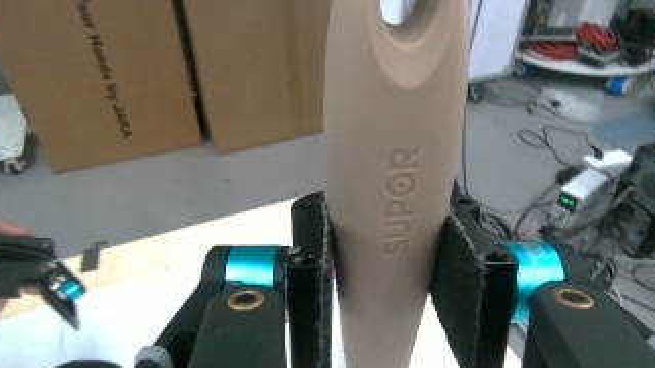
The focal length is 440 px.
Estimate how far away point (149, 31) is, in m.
1.599
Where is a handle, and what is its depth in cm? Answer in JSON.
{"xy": [397, 66], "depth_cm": 7.2}
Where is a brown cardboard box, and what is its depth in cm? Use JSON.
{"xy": [80, 23], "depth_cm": 149.3}
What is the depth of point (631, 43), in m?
2.306
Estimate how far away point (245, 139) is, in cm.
190.9
